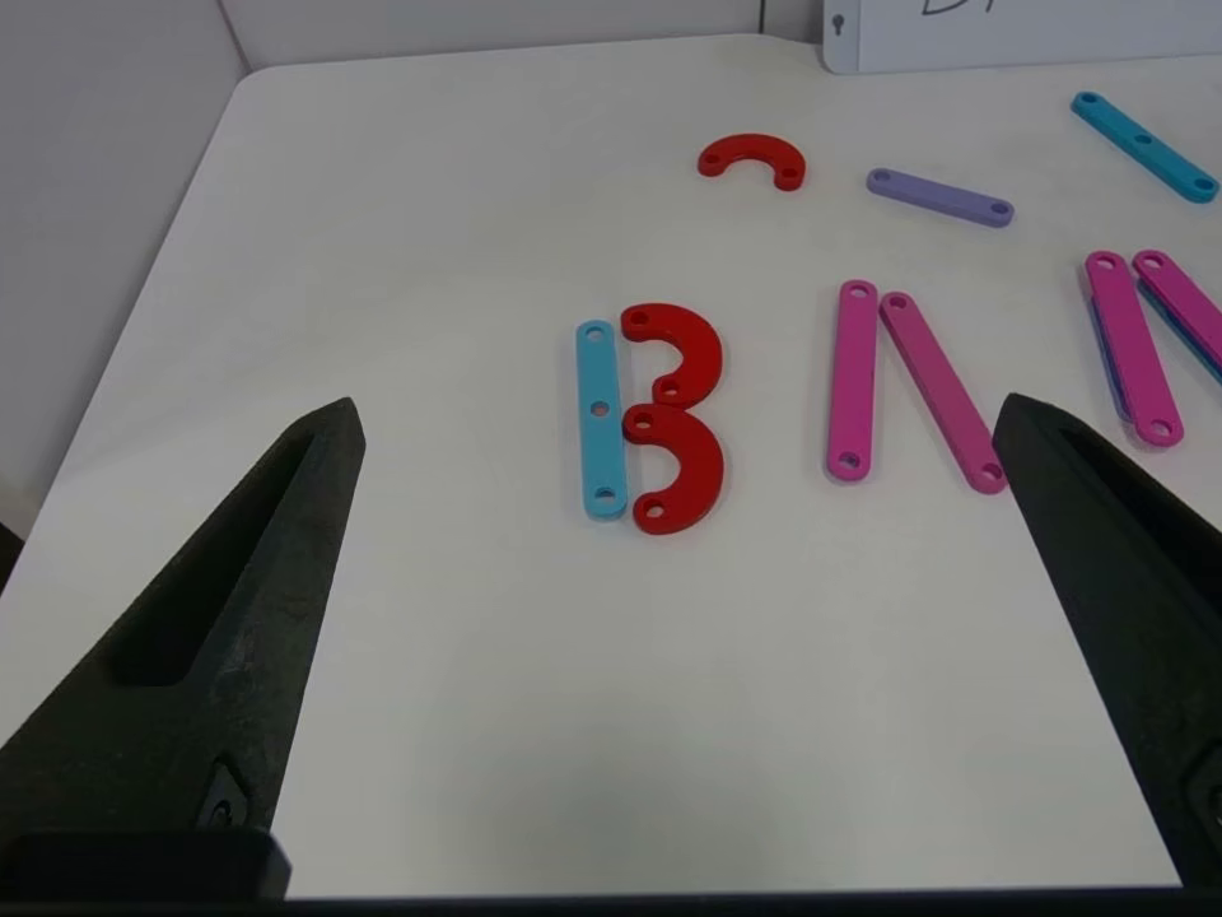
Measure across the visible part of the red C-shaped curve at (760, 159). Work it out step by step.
Actual size ≈ 6.5 cm
Endpoints: (704, 149), (805, 168)
Apparent size = √((805 − 704)² + (168 − 149)²) = 103 px
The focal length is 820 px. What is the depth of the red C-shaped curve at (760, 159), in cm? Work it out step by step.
Depth = focal length × actual size ÷ apparent size = 820 × 6.5 ÷ 103 = 51.7 cm
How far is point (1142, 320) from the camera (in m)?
0.406
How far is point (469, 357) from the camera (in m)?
0.437
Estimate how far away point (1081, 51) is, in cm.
55.8
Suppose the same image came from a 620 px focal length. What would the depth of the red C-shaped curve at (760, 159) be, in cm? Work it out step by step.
Depth = focal length × actual size ÷ apparent size = 620 × 6.5 ÷ 103 = 39.1 cm
